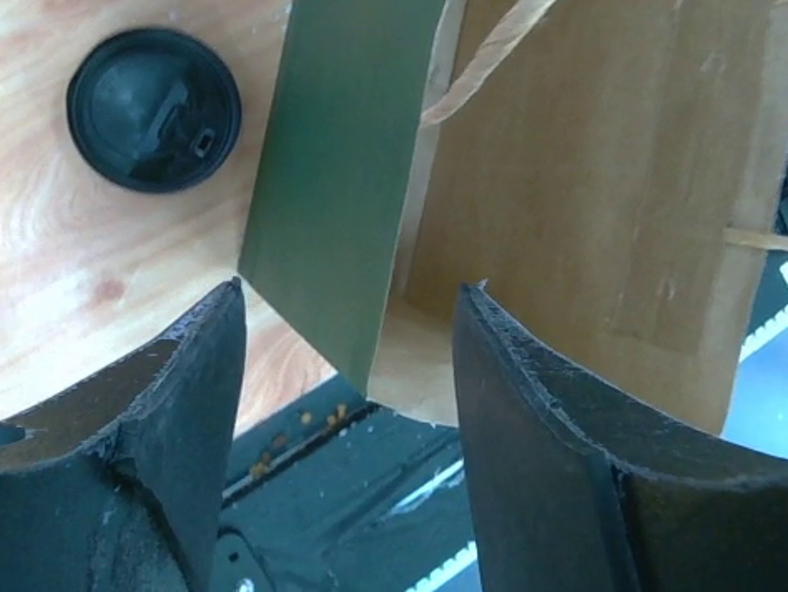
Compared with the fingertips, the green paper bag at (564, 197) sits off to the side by 8.8 cm to the right.
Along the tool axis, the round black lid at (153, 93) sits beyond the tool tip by 22.2 cm.
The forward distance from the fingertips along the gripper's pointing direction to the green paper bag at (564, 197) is 11.4 cm.
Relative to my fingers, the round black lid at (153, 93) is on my left.
